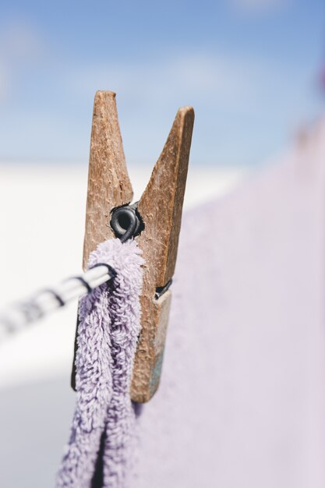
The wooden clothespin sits 0.15m from the camera.
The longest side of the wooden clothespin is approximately 0.07m.
